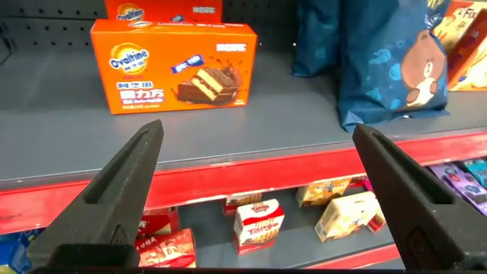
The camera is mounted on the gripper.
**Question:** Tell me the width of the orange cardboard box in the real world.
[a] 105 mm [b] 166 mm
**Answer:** a

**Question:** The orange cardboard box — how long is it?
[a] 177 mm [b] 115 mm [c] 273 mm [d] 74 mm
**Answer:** a

